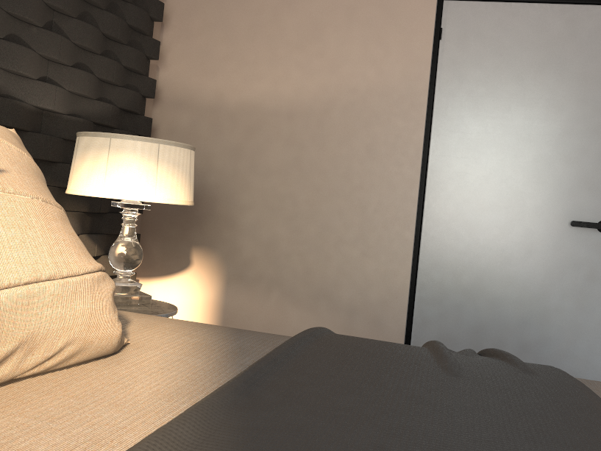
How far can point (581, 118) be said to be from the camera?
302 cm

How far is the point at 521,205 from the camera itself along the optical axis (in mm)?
3097

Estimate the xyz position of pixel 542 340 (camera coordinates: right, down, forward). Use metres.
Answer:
(1.17, 0.56, 3.07)

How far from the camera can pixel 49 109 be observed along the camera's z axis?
2.62m

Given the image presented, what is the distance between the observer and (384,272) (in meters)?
3.22

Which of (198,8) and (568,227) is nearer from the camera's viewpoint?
(568,227)

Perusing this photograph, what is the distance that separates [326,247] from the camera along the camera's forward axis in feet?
10.8

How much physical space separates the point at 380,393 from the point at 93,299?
47cm

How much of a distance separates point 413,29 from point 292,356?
2.43 metres

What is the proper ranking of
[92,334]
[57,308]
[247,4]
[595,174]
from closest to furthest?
[57,308] < [92,334] < [595,174] < [247,4]

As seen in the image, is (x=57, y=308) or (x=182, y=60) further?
(x=182, y=60)

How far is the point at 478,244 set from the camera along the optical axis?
10.3 feet

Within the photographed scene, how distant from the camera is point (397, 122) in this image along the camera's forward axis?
3205 mm

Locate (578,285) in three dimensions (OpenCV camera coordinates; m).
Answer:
(1.33, 0.29, 3.03)

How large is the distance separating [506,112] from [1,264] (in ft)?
8.87

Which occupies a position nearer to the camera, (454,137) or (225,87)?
(454,137)

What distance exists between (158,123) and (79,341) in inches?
105

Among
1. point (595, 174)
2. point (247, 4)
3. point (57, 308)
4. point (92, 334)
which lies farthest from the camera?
point (247, 4)

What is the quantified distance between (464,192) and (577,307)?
77cm

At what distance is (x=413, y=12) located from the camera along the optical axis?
10.4ft

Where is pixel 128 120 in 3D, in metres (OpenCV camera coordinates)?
(-0.84, -0.52, 3.23)

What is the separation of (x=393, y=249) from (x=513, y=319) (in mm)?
671

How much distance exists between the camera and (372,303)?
3.24 m
